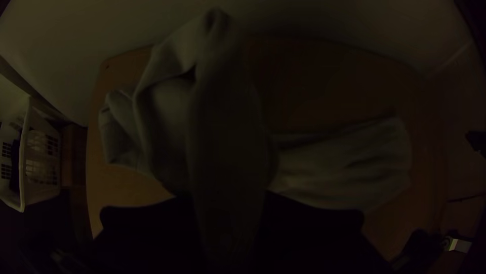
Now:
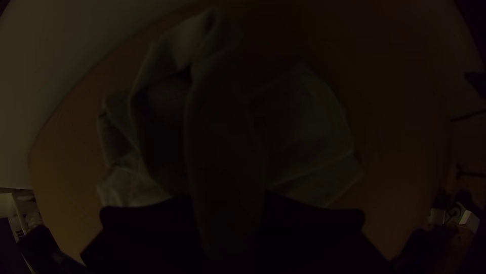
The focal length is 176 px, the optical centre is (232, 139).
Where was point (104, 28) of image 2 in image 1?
[303, 15]
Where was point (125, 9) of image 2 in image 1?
[322, 17]
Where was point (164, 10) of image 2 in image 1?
[333, 35]
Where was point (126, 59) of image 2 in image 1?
[304, 49]
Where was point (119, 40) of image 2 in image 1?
[299, 31]
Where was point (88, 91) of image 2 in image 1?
[259, 47]
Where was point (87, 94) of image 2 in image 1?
[259, 49]
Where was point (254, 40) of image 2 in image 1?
[378, 89]
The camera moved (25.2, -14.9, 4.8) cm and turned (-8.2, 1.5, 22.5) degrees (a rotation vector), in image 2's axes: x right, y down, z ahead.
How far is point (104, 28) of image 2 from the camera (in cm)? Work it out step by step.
Same point in image 1: (303, 15)
Lens distortion: too large to triangulate
Depth ~ 19.9 cm
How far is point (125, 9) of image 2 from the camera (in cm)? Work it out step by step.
Same point in image 1: (322, 17)
Lens distortion: too large to triangulate
Depth ~ 19.6 cm
